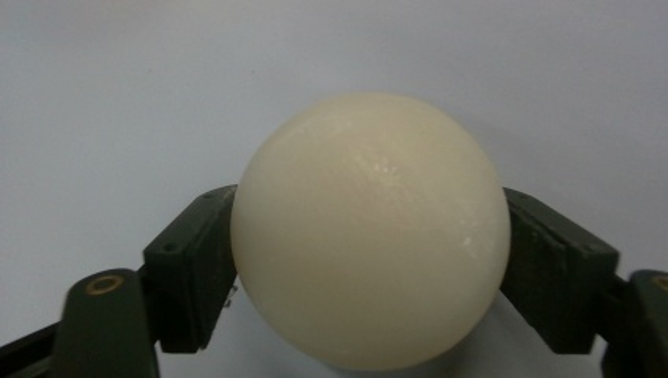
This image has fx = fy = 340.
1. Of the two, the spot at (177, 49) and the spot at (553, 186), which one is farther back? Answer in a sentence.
Of the spot at (177, 49) and the spot at (553, 186), the more remote from the camera is the spot at (177, 49).
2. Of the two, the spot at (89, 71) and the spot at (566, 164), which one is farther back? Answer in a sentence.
Of the spot at (89, 71) and the spot at (566, 164), the more remote from the camera is the spot at (89, 71).
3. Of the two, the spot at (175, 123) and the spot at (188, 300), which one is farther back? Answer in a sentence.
Of the spot at (175, 123) and the spot at (188, 300), the more remote from the camera is the spot at (175, 123).
